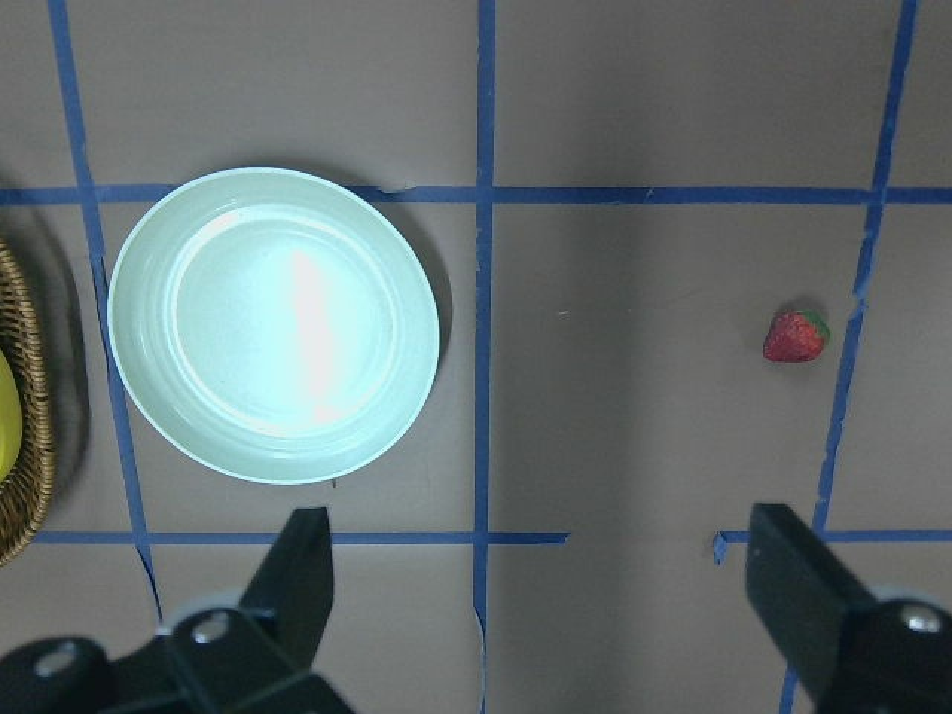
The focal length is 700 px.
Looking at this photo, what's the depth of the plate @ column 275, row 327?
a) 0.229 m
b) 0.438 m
b
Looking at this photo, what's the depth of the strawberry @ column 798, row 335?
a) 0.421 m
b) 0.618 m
a
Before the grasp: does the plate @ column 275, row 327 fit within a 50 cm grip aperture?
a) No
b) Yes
b
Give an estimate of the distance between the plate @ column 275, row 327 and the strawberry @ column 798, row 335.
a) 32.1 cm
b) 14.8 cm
a
